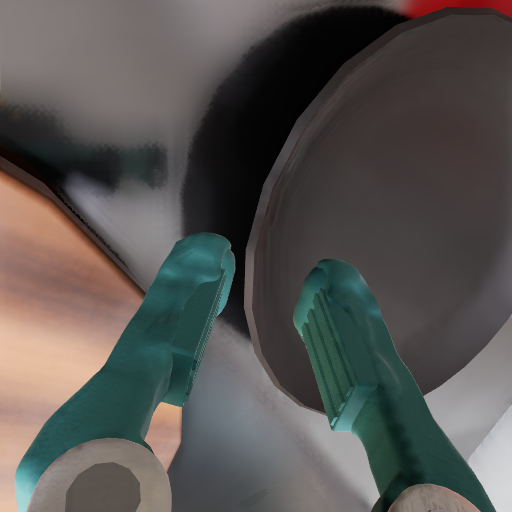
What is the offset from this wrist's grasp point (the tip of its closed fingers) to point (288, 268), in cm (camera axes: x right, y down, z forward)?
(1.1, -0.2, 5.7)

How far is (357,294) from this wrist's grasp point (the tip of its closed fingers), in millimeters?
26

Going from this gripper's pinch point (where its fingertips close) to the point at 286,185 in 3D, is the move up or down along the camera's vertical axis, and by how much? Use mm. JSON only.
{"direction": "up", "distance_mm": 31}

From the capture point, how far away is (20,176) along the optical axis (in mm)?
113

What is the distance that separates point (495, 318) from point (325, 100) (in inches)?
8.89

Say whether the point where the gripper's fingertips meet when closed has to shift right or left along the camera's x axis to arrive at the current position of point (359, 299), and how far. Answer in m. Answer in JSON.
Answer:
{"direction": "right", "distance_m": 0.023}

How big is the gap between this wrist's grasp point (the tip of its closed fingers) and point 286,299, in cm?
6.7

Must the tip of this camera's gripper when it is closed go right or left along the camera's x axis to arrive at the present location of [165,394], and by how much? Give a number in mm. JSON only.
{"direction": "left", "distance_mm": 21}

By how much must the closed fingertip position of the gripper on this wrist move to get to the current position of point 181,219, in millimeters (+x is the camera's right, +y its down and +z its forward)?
(-29, -20, 36)

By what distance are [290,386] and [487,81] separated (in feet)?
0.515

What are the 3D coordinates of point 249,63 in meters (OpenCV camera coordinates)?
(-0.002, -0.063, 0.146)

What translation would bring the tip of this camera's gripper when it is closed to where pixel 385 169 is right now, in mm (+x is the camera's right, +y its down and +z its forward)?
(51, -43, 64)

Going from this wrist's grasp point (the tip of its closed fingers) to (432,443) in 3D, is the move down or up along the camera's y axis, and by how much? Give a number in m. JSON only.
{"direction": "down", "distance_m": 0.027}

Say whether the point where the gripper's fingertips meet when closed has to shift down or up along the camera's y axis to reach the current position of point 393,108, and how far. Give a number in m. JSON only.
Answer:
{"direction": "up", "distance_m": 0.064}

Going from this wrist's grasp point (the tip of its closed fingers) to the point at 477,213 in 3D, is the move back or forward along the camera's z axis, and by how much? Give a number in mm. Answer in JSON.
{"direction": "forward", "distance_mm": 121}

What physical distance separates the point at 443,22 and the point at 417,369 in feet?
0.653

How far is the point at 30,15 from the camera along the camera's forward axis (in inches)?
4.32

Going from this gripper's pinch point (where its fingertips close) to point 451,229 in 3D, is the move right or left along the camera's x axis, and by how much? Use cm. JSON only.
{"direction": "right", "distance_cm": 10.0}

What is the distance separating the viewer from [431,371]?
11.04 inches

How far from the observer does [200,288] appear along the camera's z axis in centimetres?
10.1
